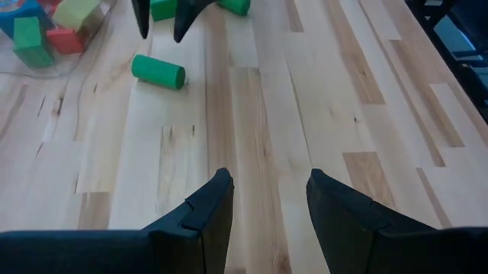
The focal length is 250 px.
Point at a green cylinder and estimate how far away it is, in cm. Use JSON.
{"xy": [162, 73], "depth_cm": 30.6}
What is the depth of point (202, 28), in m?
0.393
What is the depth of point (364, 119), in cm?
33.5
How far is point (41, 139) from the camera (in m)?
0.277
